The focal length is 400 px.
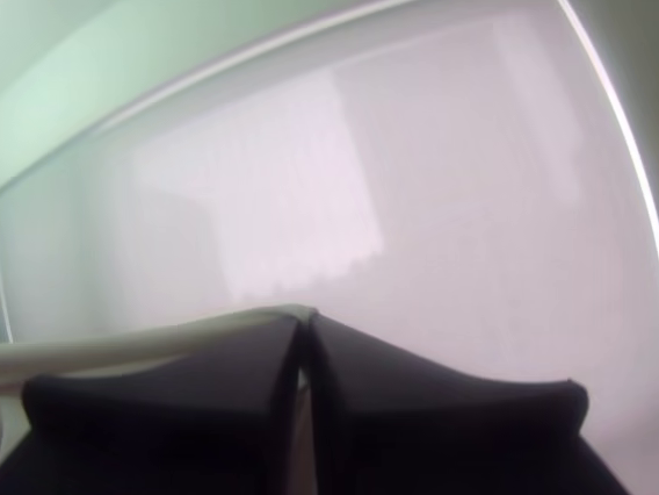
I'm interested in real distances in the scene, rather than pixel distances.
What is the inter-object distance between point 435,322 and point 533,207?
30.0 centimetres

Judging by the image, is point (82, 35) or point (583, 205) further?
point (82, 35)

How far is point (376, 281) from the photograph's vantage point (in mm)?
771

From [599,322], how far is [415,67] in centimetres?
66.4

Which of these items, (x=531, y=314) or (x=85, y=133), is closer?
(x=531, y=314)

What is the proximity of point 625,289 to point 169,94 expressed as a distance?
1121 millimetres

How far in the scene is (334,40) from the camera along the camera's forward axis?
0.769 meters

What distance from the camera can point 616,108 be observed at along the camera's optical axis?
2.154ft

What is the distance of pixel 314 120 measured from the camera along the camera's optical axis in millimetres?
781

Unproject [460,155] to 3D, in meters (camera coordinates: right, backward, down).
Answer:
(0.258, -0.741, -0.178)

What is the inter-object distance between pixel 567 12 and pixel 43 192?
1.423 m

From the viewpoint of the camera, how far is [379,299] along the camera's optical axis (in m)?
0.771

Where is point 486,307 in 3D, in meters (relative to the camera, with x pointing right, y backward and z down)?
(0.310, -0.739, 0.121)

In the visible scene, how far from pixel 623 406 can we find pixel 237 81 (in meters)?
1.153

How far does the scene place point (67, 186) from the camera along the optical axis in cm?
88.6

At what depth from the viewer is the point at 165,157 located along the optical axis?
2.737 feet

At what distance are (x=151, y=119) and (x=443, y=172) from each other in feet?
2.192

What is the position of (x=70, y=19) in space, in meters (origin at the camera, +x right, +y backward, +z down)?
(-0.766, -0.851, -0.667)

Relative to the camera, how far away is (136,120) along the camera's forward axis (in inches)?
33.32

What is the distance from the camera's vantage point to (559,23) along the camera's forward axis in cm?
69.0
